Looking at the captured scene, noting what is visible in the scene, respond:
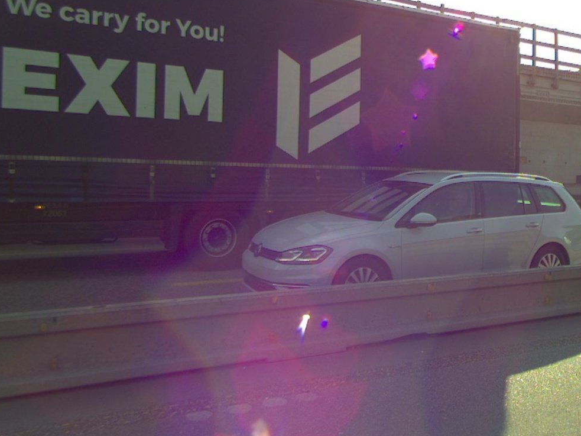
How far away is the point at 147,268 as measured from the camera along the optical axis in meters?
8.33

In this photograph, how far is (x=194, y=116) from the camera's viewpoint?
8.15m

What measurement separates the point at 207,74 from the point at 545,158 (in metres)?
16.2

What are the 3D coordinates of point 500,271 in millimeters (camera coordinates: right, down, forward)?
(2068, 522, 5560)

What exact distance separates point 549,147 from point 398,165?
13711 millimetres

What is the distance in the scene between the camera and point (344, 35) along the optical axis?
8853 millimetres

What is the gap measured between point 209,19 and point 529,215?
4962mm

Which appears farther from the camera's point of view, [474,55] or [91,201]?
[474,55]

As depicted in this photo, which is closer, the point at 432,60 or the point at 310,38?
the point at 310,38

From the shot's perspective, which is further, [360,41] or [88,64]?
[360,41]

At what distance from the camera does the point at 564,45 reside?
1899 centimetres

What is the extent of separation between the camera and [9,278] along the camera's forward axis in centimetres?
779

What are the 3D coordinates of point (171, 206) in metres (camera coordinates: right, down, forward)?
(-1.61, -0.17, 8.47)

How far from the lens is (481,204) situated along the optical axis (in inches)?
267

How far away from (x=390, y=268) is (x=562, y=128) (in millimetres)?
17748

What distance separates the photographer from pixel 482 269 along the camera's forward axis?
647 cm

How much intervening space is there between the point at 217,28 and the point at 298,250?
11.7ft

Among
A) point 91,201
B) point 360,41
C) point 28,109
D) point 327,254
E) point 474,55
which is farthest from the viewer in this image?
point 474,55

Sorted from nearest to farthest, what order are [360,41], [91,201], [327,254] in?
1. [327,254]
2. [91,201]
3. [360,41]

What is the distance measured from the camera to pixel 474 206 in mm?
6884

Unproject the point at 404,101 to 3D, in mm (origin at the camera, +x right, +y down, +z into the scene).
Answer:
(1871, -1835, 9300)

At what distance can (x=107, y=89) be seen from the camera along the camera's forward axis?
7730mm

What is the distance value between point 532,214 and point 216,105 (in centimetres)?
446
